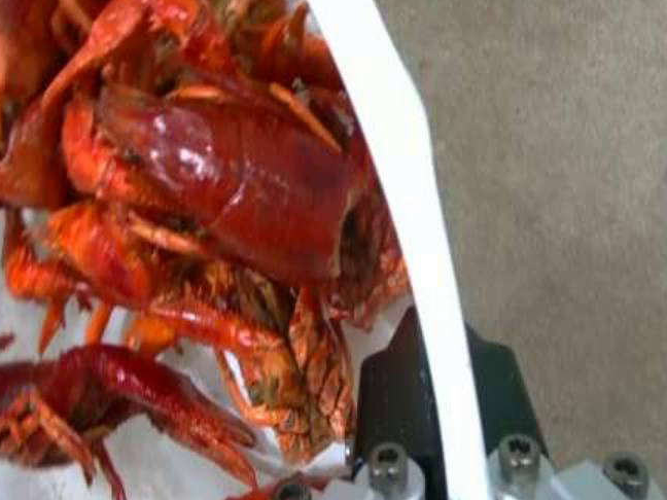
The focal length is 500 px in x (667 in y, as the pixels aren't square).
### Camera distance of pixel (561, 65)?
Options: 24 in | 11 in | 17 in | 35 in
24 in

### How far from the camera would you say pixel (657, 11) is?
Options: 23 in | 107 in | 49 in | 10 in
23 in

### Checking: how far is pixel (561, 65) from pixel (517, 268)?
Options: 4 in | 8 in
8 in

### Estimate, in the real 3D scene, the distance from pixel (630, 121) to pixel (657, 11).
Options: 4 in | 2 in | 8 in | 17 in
4 in

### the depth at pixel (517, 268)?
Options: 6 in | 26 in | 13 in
26 in

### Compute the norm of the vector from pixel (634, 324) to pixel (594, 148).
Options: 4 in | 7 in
7 in

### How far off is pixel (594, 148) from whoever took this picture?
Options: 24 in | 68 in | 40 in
24 in

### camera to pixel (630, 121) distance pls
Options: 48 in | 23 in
23 in

